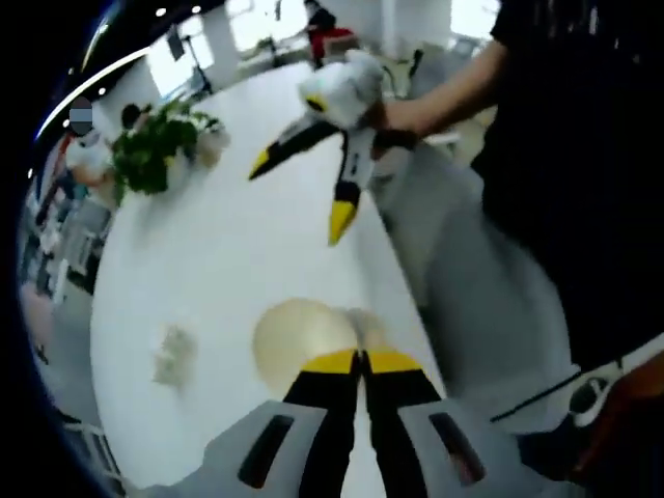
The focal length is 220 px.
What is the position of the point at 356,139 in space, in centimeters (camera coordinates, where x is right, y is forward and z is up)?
(0.1, 21.0, 12.2)

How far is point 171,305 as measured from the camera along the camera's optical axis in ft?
1.168

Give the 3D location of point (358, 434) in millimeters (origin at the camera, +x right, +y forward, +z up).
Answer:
(4, 242, -257)

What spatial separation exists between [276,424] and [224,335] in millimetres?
351

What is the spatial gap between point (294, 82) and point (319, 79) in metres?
1.102

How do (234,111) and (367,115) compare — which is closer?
(367,115)

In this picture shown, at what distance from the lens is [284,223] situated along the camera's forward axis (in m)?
0.420

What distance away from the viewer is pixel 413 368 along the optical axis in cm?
8.9

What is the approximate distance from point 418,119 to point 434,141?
2.154ft

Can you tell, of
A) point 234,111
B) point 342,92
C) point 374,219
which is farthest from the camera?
point 234,111

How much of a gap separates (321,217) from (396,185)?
155 mm

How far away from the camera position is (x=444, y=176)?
283mm

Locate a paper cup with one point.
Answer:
(301,337)

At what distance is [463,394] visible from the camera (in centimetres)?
24.3

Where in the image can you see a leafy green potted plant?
(156, 151)

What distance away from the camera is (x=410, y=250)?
0.353 metres

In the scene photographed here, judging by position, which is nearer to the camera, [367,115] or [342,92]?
[342,92]

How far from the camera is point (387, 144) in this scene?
8.99 inches

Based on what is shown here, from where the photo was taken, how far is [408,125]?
0.223 meters
